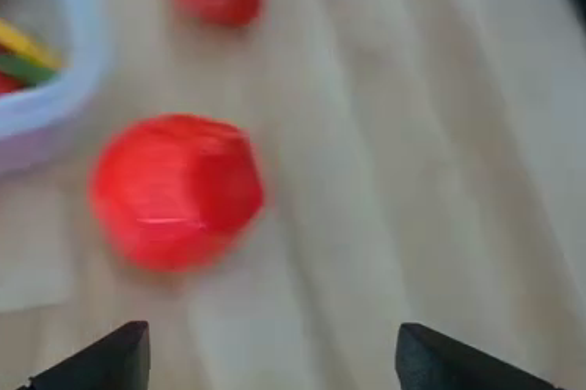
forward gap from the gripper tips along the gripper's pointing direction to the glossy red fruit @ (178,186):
6 cm
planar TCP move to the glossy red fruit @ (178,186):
left 3 cm, up 2 cm
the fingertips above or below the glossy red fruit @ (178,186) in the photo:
below
